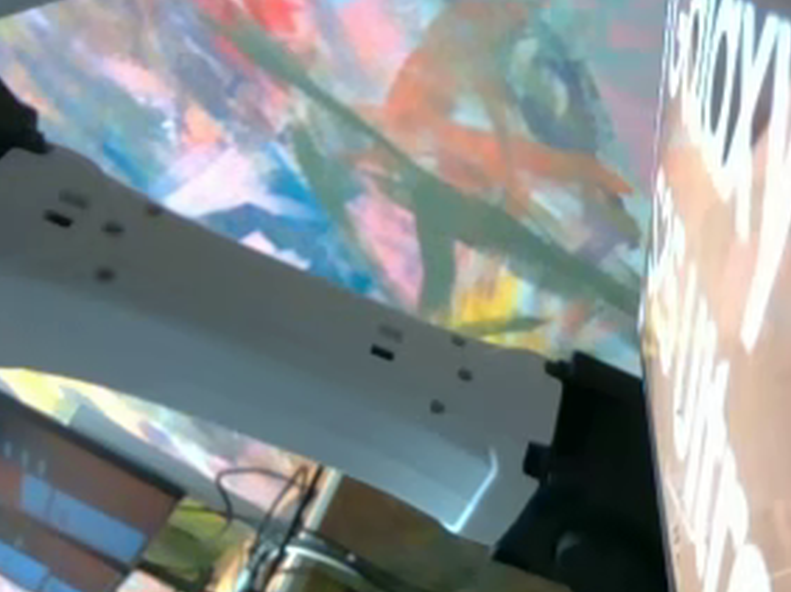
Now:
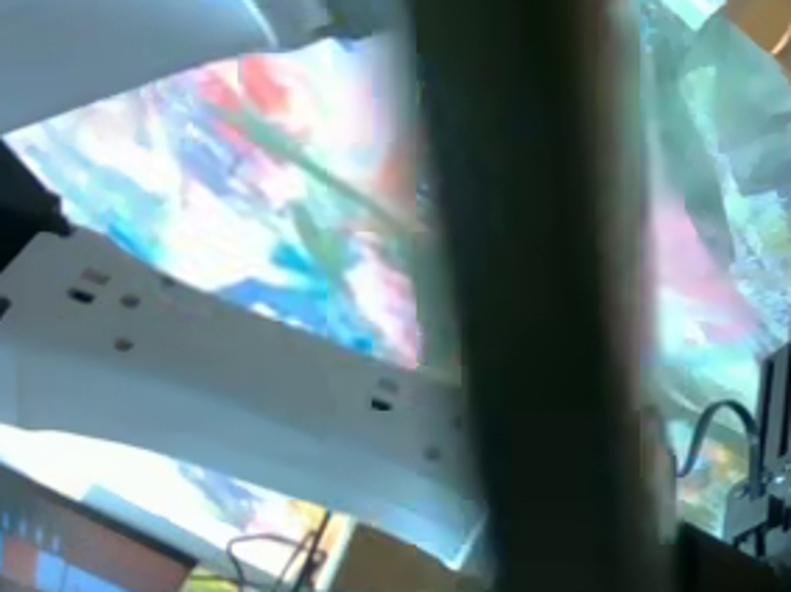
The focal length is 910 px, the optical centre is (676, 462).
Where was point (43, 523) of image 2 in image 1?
[28, 446]
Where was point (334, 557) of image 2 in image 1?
[323, 495]
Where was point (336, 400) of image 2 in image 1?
[335, 345]
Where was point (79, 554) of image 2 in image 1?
[65, 479]
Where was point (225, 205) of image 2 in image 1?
[222, 127]
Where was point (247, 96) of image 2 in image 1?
[250, 12]
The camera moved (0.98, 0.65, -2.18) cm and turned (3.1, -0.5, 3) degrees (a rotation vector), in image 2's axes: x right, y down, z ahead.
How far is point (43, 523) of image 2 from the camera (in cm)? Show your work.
Same point in image 1: (28, 446)
Lens distortion: too large to triangulate
Estimated depth ≈ 150.9 cm
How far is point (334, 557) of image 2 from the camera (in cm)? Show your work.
Same point in image 1: (323, 495)
Lens distortion: small
With the camera's turn undone = (323, 495) rotated by (-3.1, 0.5, -3) degrees = (334, 562)
Disparity in y = 562 − 557 = 5 px, too small to triangulate
Estimated depth ≈ 151.9 cm
